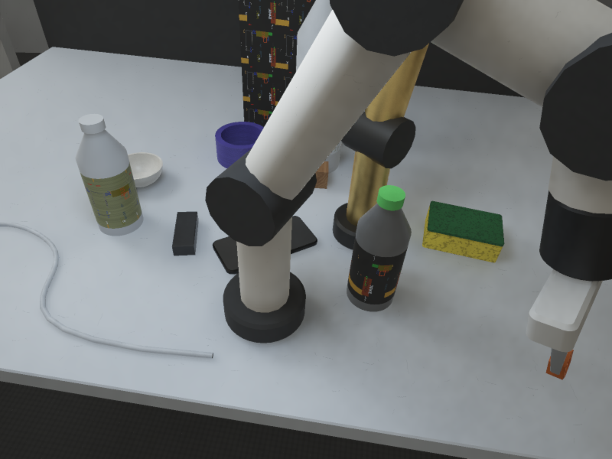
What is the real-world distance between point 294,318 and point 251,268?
93mm

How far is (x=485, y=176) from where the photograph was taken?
2.760ft

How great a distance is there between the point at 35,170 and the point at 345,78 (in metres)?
0.69

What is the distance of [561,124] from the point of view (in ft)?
0.83

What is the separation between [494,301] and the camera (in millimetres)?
612

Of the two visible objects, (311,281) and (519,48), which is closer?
(519,48)

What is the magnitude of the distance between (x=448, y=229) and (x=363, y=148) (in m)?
0.19

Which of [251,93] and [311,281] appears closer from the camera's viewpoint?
[311,281]

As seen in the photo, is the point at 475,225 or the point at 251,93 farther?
the point at 251,93

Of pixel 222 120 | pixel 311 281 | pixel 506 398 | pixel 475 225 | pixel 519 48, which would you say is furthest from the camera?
pixel 222 120

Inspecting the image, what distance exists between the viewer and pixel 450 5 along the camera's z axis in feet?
0.78

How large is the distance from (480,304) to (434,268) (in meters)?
0.08

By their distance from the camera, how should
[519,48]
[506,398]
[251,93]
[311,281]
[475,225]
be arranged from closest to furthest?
[519,48], [506,398], [311,281], [475,225], [251,93]

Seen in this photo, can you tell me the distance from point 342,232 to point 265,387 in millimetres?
255

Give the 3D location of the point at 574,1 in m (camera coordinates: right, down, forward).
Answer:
(0.146, -0.124, 0.242)

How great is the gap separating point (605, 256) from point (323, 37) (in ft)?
0.79

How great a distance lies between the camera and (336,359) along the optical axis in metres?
0.53

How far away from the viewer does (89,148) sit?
58.4cm

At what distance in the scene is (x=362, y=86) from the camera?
31.1 cm

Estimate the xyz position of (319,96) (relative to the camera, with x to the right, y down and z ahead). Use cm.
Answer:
(1.0, -9.6, 32.2)

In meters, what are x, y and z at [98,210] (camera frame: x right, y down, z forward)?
(-0.298, -0.027, 0.641)

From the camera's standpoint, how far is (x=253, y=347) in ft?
1.77

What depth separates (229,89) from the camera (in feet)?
3.48
